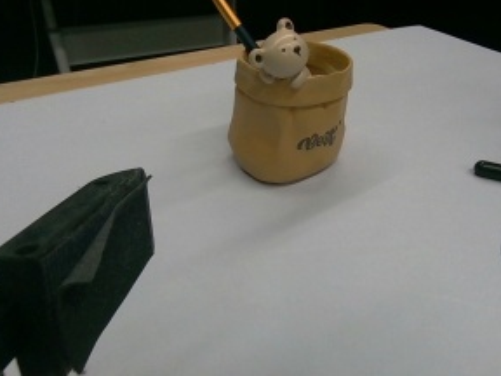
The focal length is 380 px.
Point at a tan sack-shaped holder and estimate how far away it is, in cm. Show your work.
Position in the image: (287, 124)
Edge pixels: (233, 105), (344, 118)
Apparent span = √((344 − 233)² + (118 − 105)²) = 112 px
Real span ≈ 7.5 cm
Distance from the camera = focal length × real span / apparent span = 380 × 7.5 / 112 = 25.4 cm
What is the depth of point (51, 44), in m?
1.403
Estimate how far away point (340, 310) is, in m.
0.186
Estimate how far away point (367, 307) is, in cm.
18.9
